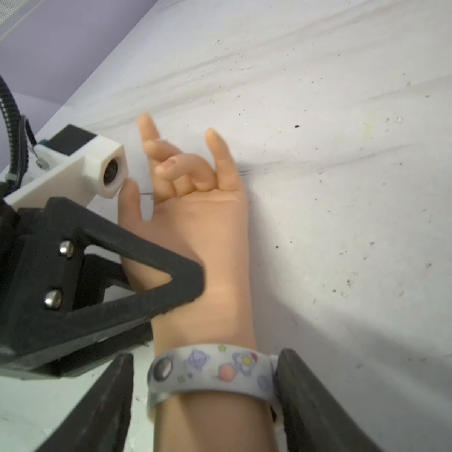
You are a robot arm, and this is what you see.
side-to-side offset of the watch @ [213, 372] from fingertips
=> 0.4 centimetres right
If I want the jaws centered on the watch @ [213, 372] vertically in the wrist view, how far up or down do I go?
=> 0.7 centimetres down
what is distance of the watch @ [213, 372] to the camera
=> ~10.0 centimetres
